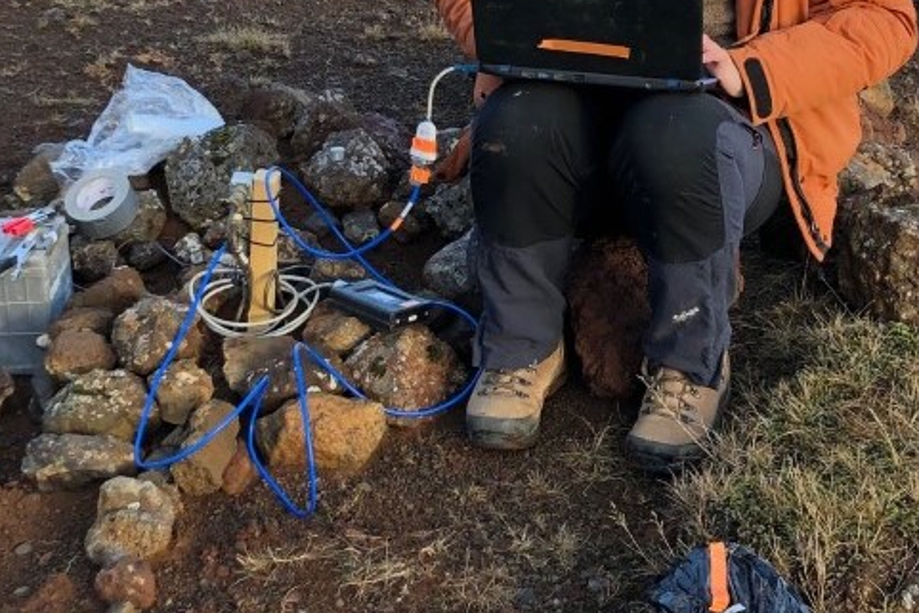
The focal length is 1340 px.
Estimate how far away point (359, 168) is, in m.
3.680
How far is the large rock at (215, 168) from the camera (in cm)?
363.1
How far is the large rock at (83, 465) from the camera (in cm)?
274.2
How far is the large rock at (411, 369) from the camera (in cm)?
297.7
